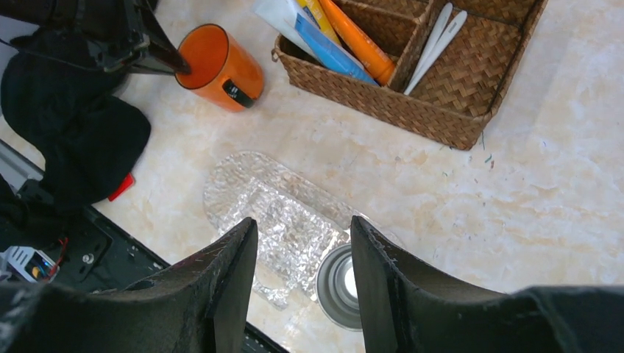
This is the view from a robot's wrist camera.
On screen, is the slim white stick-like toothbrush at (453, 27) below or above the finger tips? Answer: above
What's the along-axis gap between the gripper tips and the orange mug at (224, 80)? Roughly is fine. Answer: 26 centimetres
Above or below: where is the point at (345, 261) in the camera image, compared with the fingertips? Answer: below
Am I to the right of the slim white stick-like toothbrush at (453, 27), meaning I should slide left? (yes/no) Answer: no
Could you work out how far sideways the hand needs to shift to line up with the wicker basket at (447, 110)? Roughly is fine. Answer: right 14 centimetres
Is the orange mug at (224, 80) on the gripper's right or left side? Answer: left
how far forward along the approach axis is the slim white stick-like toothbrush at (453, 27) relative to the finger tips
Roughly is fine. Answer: 34 centimetres
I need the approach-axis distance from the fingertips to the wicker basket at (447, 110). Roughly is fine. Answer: 18 centimetres
